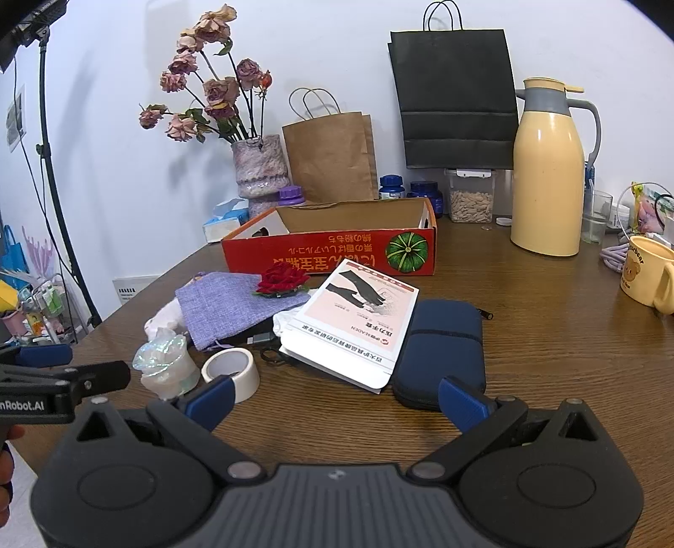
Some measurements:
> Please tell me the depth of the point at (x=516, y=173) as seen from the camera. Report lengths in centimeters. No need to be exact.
About 44 cm
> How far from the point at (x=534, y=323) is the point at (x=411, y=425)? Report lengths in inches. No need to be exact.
About 8 in
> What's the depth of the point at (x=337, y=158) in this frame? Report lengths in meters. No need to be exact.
About 0.65 m
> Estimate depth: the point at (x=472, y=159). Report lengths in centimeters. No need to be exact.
About 55 cm
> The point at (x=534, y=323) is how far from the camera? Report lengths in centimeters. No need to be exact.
About 30 cm
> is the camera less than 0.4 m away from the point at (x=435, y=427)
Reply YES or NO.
YES
